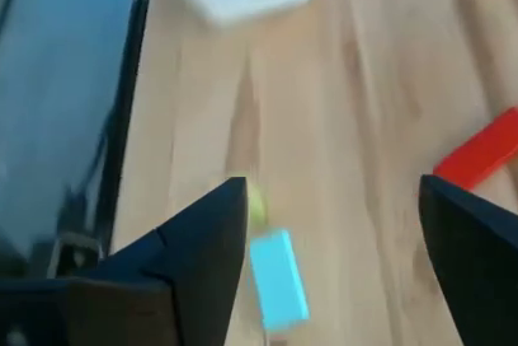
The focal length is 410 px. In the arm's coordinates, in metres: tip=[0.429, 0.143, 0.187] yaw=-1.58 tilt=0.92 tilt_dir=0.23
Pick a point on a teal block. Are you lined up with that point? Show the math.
Teal block: at (279, 281)
Spot straight below the gripper: (400, 292)
Gap right in the picture ≈ -0.076 m
Gap up in the picture ≈ 0.006 m
Picture right, in the arm's axes = (cos(yaw), sin(yaw)) = (cos(-1.58), sin(-1.58)) = (-0.009, -1.000)
Picture up, in the arm's axes = (-sin(yaw), cos(yaw)) = (1.000, -0.009)
Move = gap right · picture right + gap up · picture up = -0.076 · (-0.009, -1.000) + 0.006 · (1.000, -0.009) = (0.007, 0.076) m
Goal = tip + move = (0.429, 0.143) + (0.007, 0.076) = (0.436, 0.219) m
Length of the move = √(0.007² + 0.076²) = 0.076 m
Lined up (within 0.02 m)? 0.076 ≥ 0.02, so no
